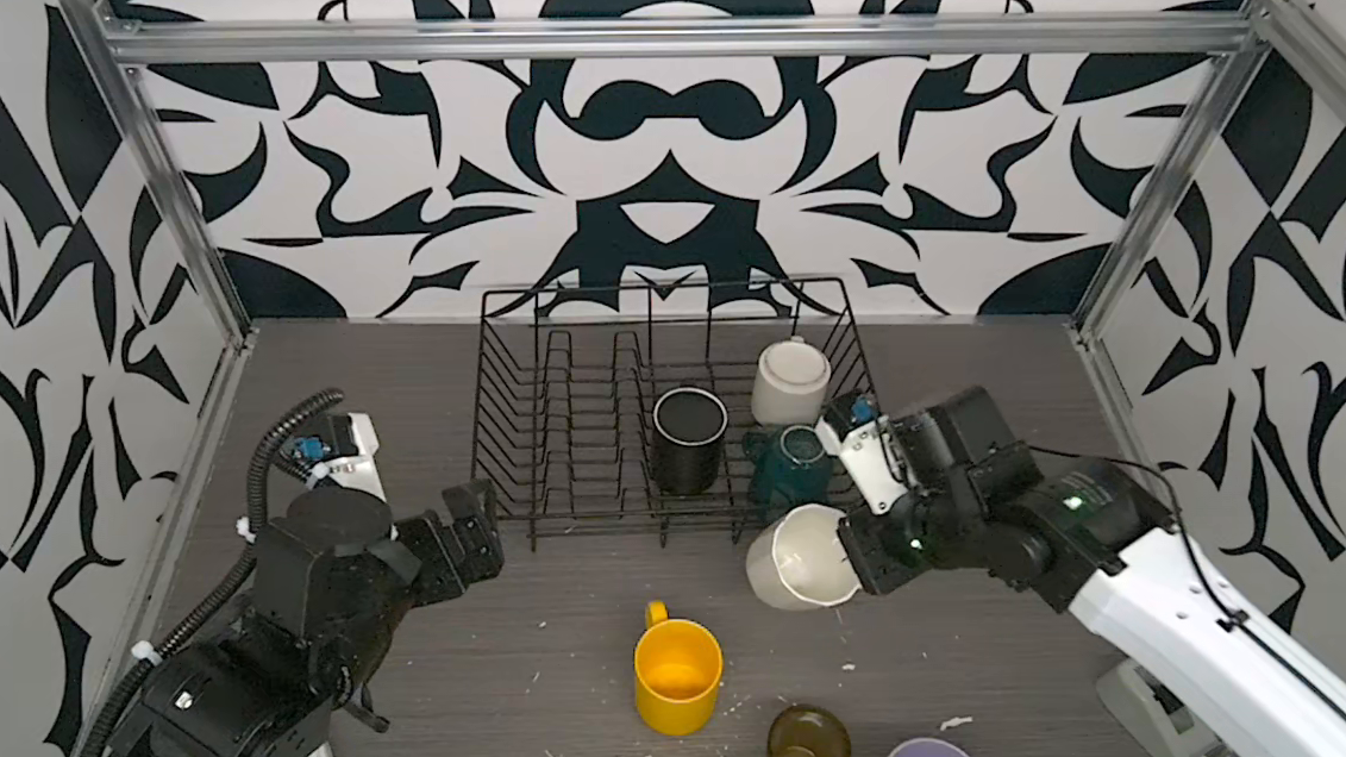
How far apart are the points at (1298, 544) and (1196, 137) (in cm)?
46.7
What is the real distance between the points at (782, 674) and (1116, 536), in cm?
48.9
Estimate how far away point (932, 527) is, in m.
0.623
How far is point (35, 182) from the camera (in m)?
0.883
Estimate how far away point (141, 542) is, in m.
1.078
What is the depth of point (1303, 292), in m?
0.897
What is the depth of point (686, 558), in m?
1.006
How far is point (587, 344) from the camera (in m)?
1.126
